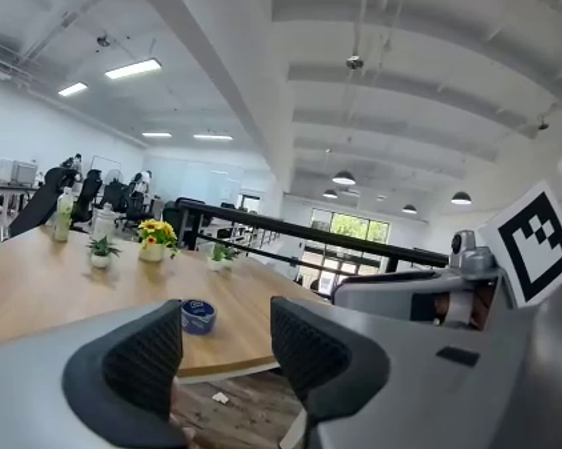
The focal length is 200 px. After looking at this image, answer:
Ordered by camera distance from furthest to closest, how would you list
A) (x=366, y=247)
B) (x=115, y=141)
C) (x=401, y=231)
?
1. (x=401, y=231)
2. (x=115, y=141)
3. (x=366, y=247)

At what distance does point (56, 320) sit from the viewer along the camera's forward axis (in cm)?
21.0

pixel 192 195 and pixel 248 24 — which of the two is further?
pixel 192 195

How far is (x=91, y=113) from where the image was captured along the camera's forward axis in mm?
3272

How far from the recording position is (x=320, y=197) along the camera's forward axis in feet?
20.949

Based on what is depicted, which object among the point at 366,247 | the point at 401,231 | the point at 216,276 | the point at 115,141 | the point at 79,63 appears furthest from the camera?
the point at 401,231

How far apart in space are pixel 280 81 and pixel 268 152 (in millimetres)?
1252

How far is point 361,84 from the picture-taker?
3126mm

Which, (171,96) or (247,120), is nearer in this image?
(247,120)

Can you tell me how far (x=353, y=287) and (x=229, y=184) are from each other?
18.193 feet

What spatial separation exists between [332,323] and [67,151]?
247.73 inches

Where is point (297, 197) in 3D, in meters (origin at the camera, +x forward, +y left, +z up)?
(6.377, -0.532, 0.826)

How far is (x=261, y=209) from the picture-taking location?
5624mm

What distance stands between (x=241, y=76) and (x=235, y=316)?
2.021m

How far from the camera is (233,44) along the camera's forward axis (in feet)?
4.303

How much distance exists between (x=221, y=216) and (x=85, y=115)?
5553 mm

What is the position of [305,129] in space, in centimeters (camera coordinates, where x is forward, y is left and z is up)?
(488.0, -70.0, 237.1)

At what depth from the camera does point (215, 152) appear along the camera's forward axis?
5.517 metres

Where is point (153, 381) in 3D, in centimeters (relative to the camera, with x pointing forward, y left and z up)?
(6.1, 4.7, -6.7)

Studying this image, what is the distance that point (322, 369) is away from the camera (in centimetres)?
6.9

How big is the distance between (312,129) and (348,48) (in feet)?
8.126

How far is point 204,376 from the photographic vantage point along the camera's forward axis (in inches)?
12.21
